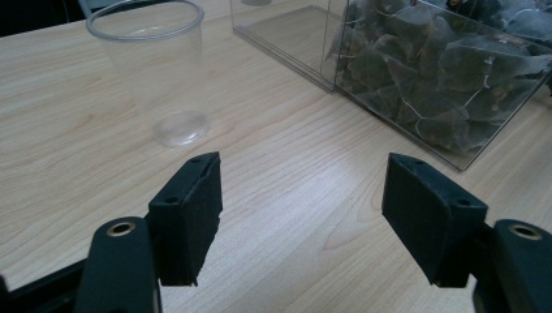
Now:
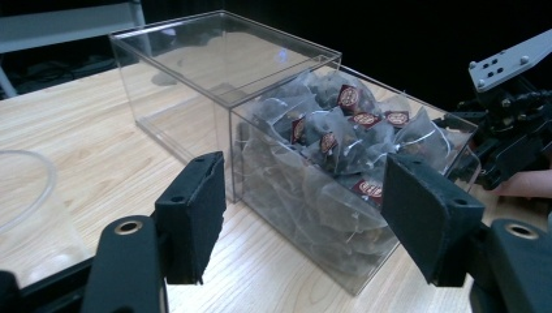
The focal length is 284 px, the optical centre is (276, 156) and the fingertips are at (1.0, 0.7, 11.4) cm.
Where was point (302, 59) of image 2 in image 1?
out of view
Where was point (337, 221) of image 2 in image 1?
[460, 78]
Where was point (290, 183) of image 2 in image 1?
[409, 48]
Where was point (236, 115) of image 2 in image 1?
out of view
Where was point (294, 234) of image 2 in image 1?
[398, 114]
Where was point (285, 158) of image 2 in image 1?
[408, 16]
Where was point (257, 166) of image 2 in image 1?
[367, 41]
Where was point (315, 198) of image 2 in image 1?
[437, 58]
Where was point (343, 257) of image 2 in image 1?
[455, 127]
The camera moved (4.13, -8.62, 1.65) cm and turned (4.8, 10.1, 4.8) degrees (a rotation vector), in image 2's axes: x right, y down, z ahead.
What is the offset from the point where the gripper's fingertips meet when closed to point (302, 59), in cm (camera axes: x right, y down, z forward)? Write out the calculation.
Same point in image 1: out of view, so can't triangulate
Estimated depth ≈ 31.9 cm
Right of the camera = (x - centre x) * depth / focal length = (302 - 276) * 31.9 / 284 = 2.9 cm
Down from the camera = (y - centre y) * depth / focal length = (59 - 156) * 31.9 / 284 = -10.9 cm
Offset = (right, down, depth) - fingertips = (2.9, -10.9, 31.9) - (1.0, 0.7, 11.4) = (1.9, -11.6, 20.5) cm
Would the fingertips close on that exact spot? no
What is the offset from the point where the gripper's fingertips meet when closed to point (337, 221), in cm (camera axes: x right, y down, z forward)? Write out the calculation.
Same point in image 1: (460, 78)
Lens distortion: small
With the camera's turn undone = (460, 78) rotated by (-4.8, -10.1, -4.8) degrees = (388, 97)
Parallax in y = 97 - 221 = -124 px
Pixels from centre = 97 - 156 = -59 px
Depth = (focal length * move down - pixels from centre * move ahead) / parallax = (284 * (-8.62) - (-59) * 1.65) / (-124) = (-2448.08 - (-97.35)) / (-124) = -2350.73 / (-124) = 19.0 cm
Right of the camera = (x - centre x) * depth / focal length = (337 - 276) * 19.0 / 284 = 4.1 cm
Down from the camera = (y - centre y) * depth / focal length = (221 - 156) * 19.0 / 284 = 4.3 cm
Offset = (right, down, depth) - fingertips = (4.1, 4.3, 19.0) - (1.0, 0.7, 11.4) = (3.1, 3.6, 7.6) cm
Would the fingertips close on that exact spot? no
